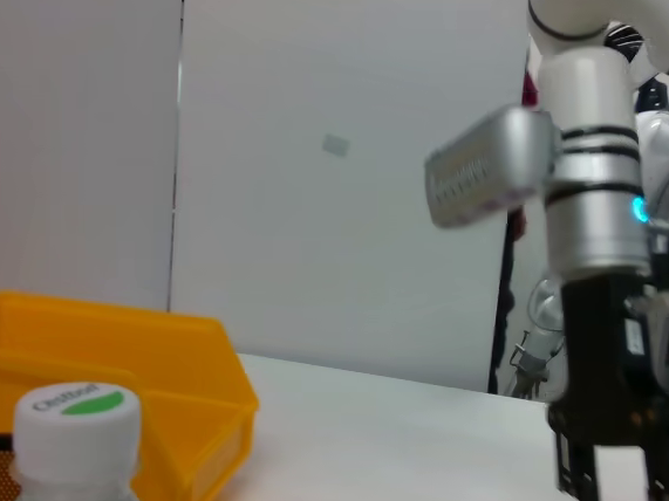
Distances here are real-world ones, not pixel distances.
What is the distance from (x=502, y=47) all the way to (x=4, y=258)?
0.59 meters

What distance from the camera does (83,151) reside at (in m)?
0.75

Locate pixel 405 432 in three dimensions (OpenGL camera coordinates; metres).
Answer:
(0.067, -0.170, -0.664)

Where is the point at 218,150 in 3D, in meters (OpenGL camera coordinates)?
(-0.139, 0.120, -0.857)

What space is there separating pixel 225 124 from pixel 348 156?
0.499 feet

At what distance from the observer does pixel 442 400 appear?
758mm

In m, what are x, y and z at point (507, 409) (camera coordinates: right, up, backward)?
(0.182, -0.167, -0.751)

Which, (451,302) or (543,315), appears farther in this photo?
(543,315)

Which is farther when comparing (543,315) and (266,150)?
(543,315)

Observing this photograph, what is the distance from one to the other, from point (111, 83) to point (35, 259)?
208mm

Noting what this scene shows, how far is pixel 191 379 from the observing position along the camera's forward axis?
53.2 centimetres

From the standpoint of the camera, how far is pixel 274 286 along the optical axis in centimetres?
86.9

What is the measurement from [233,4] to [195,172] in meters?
0.20

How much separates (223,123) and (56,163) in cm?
19.6

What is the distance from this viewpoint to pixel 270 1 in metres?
0.82

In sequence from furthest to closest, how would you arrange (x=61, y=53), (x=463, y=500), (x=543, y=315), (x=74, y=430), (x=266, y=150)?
1. (x=543, y=315)
2. (x=266, y=150)
3. (x=61, y=53)
4. (x=463, y=500)
5. (x=74, y=430)

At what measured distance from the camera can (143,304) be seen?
2.785ft

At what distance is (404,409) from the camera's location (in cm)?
72.4

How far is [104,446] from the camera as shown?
0.604 feet

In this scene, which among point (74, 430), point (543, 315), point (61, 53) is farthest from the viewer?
point (543, 315)

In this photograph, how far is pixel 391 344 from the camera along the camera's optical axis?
33.63 inches

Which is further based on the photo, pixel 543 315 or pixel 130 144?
pixel 543 315
